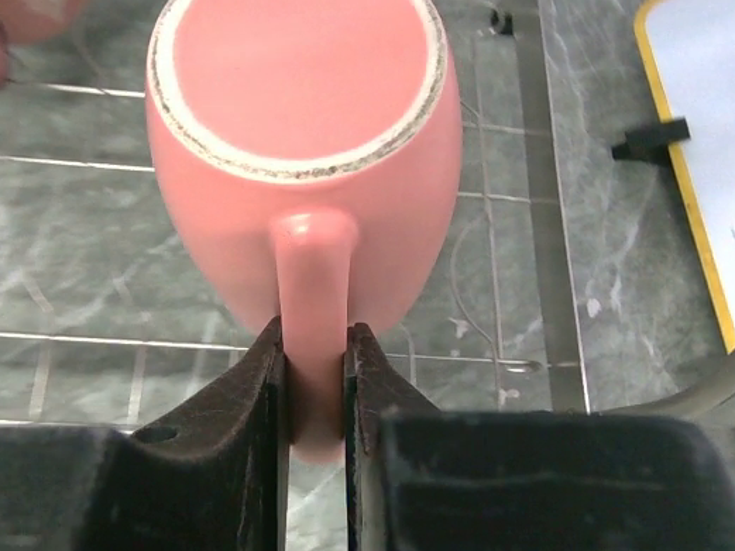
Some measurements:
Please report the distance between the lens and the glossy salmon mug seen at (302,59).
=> approx. 10.4 centimeters
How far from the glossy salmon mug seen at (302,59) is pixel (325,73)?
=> approx. 0.5 centimeters
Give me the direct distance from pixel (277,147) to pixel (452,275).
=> approx. 21.9 centimeters
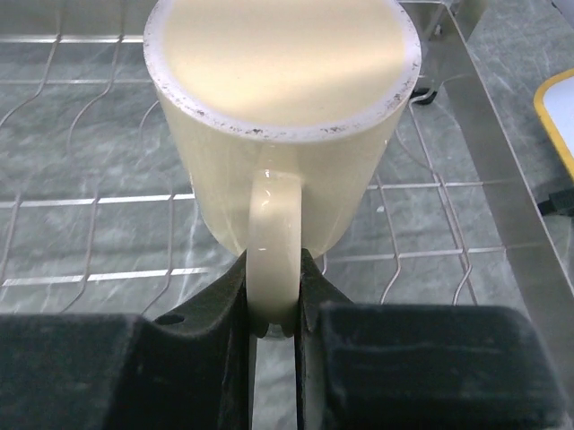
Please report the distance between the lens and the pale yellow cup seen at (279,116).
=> approx. 8.9 centimeters
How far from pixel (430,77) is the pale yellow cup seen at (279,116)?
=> approx. 22.6 centimeters
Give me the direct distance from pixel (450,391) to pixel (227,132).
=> approx. 7.3 centimeters
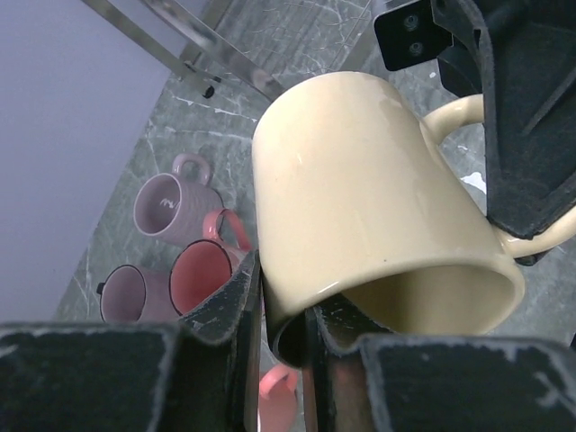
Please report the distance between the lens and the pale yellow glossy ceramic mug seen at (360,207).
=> approx. 10.1 centimeters
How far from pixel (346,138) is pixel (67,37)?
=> approx. 58.9 centimeters
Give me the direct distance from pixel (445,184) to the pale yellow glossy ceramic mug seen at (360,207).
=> approx. 2.9 centimeters
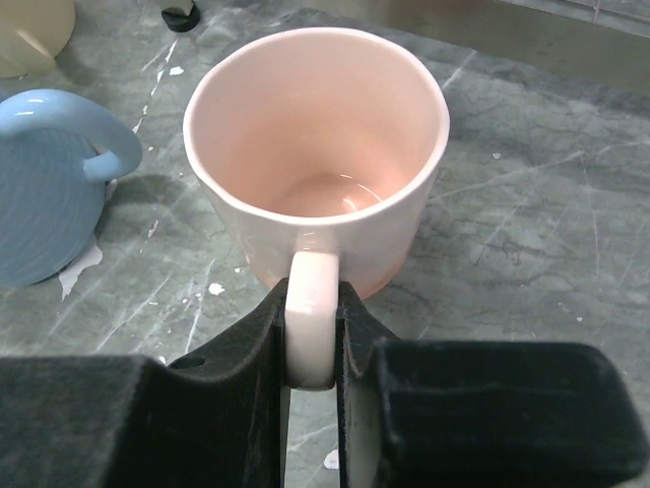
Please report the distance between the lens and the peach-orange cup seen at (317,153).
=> approx. 19.3 centimeters
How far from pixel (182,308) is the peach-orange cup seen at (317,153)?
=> approx. 11.1 centimeters
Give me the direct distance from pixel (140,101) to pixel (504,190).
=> approx. 22.4 centimeters
